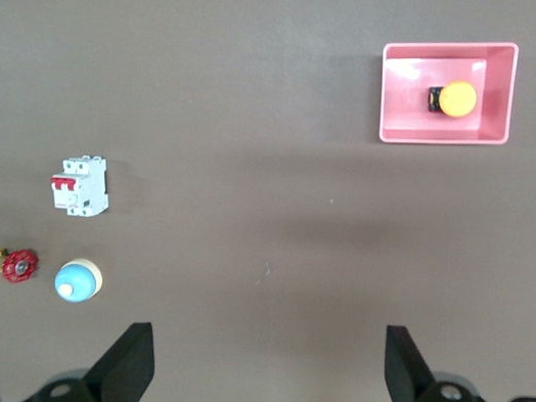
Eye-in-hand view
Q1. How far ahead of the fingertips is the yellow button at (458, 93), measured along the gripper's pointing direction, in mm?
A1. Approx. 278 millimeters

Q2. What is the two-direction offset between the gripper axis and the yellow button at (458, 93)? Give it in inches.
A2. 7.3 inches right and 5.3 inches up

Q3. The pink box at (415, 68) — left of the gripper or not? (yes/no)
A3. No

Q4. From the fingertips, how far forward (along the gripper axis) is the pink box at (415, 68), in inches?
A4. Approx. 14.1 inches

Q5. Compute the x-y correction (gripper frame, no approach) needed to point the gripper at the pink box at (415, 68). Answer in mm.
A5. 162 millimeters right and 176 millimeters up

